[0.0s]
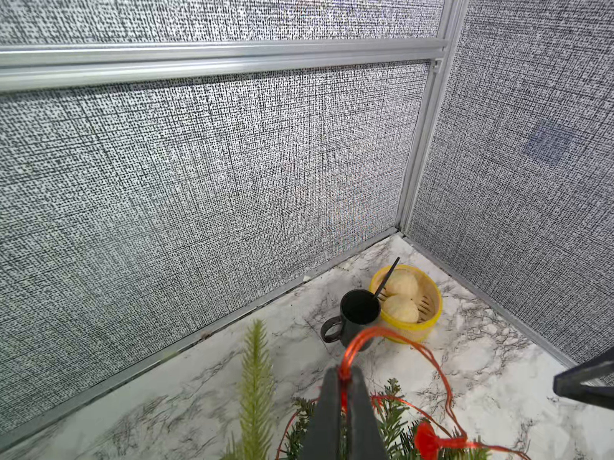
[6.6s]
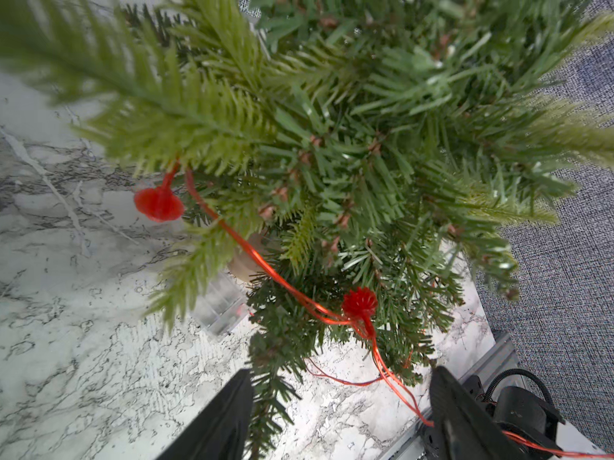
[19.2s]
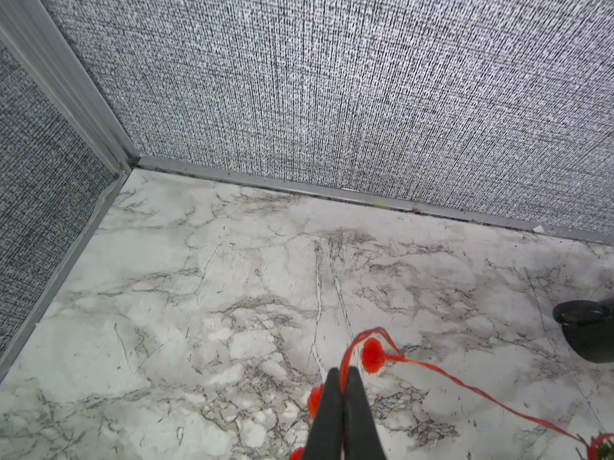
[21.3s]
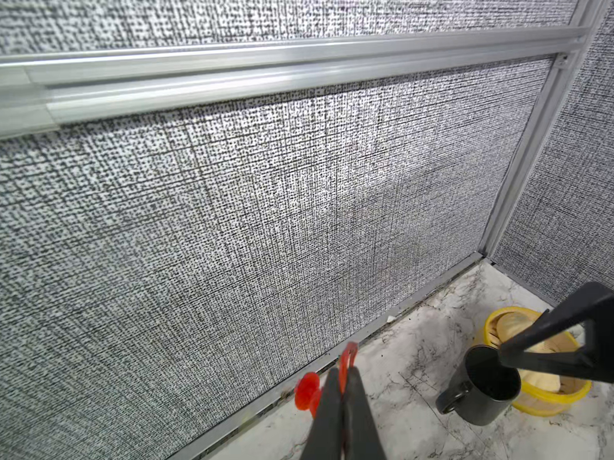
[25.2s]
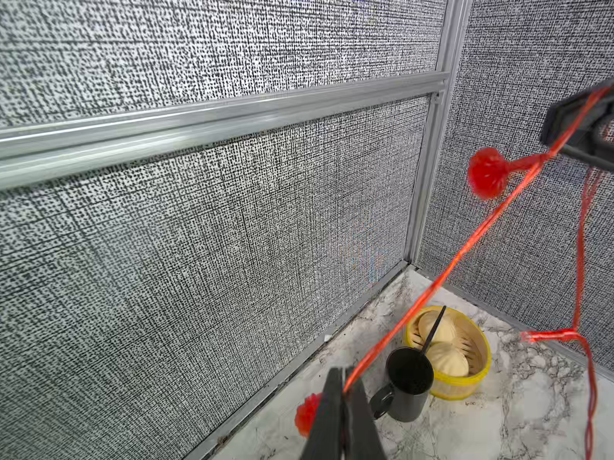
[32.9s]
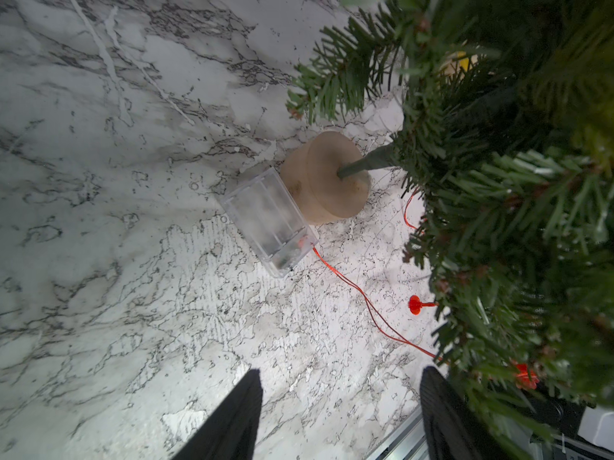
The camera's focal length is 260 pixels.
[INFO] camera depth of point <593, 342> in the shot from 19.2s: 32.2 centimeters
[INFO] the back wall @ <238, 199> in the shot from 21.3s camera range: 29.1 centimeters
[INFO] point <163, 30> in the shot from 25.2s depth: 25.0 centimeters
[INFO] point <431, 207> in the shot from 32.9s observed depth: 10.5 centimeters
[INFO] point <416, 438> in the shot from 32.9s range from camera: 7.6 centimeters
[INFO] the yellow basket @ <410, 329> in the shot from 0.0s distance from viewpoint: 49.1 centimeters
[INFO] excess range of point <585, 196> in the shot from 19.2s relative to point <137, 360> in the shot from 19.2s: 8.2 centimeters
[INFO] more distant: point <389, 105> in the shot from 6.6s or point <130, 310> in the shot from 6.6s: point <130, 310> in the shot from 6.6s
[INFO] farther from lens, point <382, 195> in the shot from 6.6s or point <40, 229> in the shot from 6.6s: point <40, 229> in the shot from 6.6s
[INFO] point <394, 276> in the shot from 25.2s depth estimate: 72.9 centimeters
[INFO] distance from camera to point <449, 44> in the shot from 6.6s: 6.9 centimeters
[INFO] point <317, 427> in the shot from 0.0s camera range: 6.4 centimeters
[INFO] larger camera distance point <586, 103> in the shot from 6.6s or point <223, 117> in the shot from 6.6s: point <586, 103> in the shot from 6.6s
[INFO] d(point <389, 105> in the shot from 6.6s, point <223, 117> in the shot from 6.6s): 5.3 centimeters
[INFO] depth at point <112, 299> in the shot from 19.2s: 37.2 centimeters
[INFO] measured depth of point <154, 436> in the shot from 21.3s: 39.9 centimeters
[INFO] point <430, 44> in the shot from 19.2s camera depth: 29.8 centimeters
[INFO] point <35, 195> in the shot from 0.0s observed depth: 36.0 centimeters
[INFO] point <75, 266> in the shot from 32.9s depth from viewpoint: 16.6 centimeters
